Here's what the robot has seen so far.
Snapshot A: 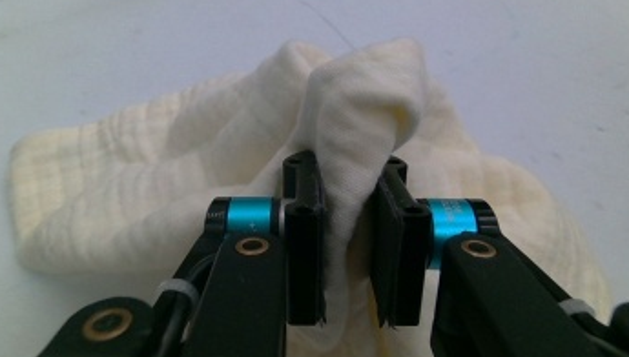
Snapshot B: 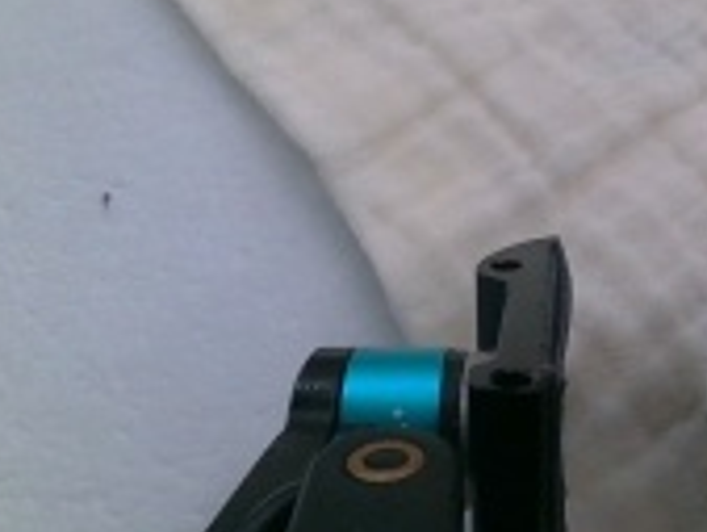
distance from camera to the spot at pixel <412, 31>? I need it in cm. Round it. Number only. 14
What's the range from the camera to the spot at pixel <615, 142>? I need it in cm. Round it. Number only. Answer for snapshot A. 24
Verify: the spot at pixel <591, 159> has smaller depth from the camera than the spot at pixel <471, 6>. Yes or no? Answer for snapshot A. Yes
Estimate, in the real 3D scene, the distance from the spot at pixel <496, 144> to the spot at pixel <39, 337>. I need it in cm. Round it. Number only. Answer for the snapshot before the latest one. 23
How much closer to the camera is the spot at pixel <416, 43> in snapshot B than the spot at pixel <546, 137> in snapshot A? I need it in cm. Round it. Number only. 9
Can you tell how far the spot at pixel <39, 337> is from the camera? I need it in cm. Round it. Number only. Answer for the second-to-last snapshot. 14
